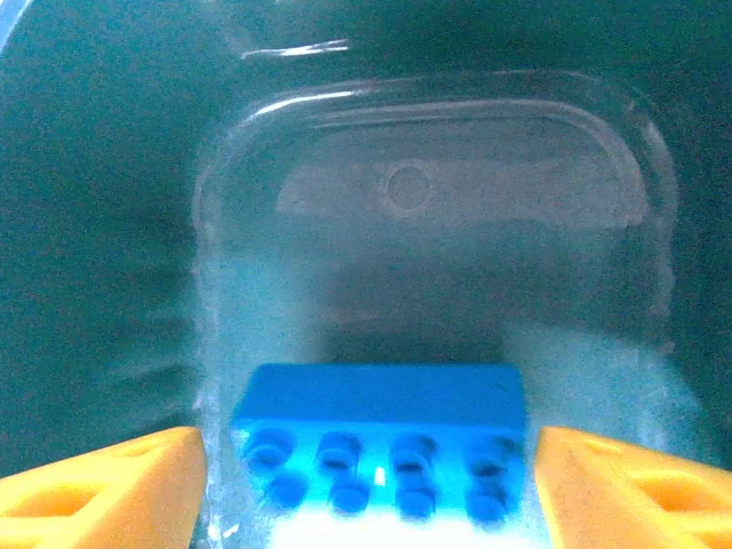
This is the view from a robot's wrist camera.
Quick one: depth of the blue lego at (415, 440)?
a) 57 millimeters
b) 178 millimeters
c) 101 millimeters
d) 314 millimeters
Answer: c) 101 millimeters
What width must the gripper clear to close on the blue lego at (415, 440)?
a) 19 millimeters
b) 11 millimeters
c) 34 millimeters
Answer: c) 34 millimeters
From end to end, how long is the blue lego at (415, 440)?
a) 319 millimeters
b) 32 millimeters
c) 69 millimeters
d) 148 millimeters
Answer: c) 69 millimeters
